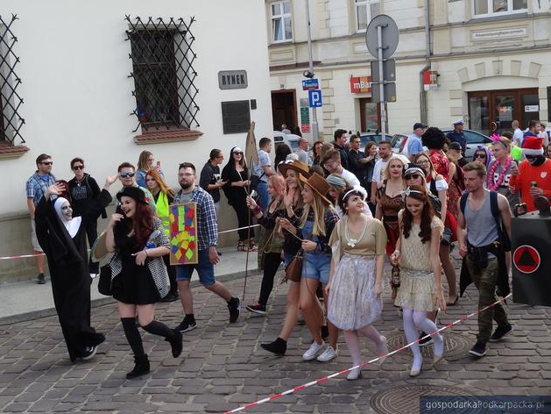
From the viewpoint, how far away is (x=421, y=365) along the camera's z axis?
280 inches

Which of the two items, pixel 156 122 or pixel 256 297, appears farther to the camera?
pixel 156 122

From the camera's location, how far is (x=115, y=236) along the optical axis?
729cm

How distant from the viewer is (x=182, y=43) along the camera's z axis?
13.0 m

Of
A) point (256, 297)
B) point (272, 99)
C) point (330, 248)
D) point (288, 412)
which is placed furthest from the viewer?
point (272, 99)

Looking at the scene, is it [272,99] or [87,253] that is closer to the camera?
[87,253]

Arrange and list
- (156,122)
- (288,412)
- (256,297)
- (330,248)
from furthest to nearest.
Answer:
(156,122), (256,297), (330,248), (288,412)

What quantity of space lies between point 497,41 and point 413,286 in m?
23.7

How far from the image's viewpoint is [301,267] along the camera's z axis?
7660 mm

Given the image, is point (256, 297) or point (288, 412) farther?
point (256, 297)

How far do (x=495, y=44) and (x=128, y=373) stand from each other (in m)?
24.3

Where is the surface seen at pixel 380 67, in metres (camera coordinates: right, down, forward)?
(1.58, -2.09, 12.83)

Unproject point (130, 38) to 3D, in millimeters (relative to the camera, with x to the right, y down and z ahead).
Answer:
(-2106, -2443, 12327)

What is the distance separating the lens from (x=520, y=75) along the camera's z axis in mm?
28551

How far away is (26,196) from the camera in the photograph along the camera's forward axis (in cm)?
1136

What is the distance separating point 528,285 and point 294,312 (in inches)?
96.2

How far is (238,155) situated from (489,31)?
60.8 feet

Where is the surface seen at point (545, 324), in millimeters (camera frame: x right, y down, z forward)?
(2615, 1134, 8251)

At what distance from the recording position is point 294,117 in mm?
35844

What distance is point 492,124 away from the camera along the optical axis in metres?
28.8

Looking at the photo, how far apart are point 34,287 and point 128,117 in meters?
2.86

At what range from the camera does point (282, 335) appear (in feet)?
25.0

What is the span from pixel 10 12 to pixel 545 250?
8217mm
